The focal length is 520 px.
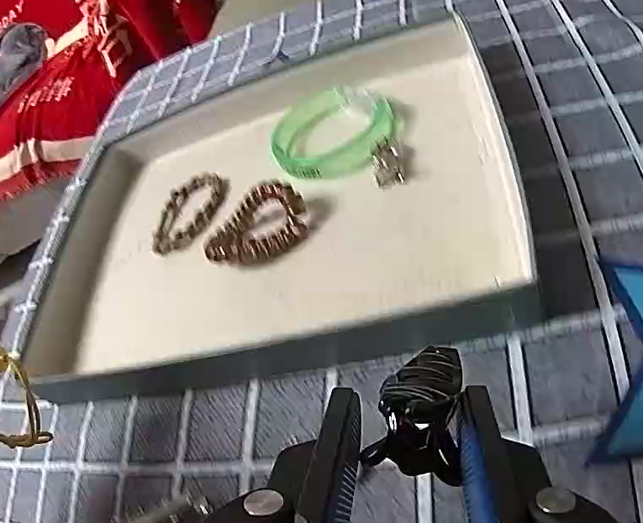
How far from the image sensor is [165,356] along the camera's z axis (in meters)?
0.267

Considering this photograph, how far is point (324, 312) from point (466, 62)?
0.625 feet

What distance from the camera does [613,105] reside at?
0.783ft

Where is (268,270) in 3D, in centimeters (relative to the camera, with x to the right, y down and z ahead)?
(-2.8, 0.4, 26.8)

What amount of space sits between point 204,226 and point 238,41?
0.261 metres

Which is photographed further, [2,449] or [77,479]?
[2,449]

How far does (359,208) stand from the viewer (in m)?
0.266

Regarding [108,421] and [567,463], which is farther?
[108,421]

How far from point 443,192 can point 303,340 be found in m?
0.106

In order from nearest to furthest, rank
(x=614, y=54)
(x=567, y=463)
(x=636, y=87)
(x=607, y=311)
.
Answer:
(x=567, y=463), (x=607, y=311), (x=636, y=87), (x=614, y=54)

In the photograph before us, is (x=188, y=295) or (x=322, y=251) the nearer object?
(x=322, y=251)

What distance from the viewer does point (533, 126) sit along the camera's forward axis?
0.253 m

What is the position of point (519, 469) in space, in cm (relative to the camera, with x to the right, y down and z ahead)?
(3.3, 3.6, 7.8)

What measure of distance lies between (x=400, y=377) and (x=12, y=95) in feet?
4.918

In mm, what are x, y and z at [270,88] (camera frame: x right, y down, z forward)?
(-38, -119, 346)

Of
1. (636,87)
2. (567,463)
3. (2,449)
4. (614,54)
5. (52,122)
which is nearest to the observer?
(567,463)

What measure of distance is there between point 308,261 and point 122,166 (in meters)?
0.223

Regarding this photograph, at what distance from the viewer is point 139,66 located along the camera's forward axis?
0.900m

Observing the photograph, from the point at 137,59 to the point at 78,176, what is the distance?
54.8cm

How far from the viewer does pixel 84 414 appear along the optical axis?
274 mm

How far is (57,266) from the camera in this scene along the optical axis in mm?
322

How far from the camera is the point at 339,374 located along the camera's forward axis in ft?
0.716

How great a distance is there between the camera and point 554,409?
6.66 inches
